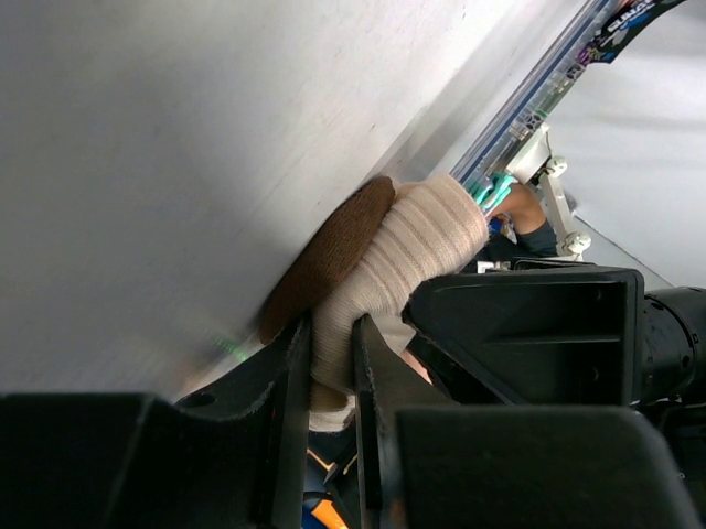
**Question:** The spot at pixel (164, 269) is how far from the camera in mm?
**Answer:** around 66 mm

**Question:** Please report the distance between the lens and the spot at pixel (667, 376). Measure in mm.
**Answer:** around 194 mm

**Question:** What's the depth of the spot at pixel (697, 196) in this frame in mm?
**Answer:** around 1488 mm

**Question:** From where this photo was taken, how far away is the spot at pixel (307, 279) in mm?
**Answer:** around 130 mm

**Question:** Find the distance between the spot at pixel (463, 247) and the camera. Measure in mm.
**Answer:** around 147 mm

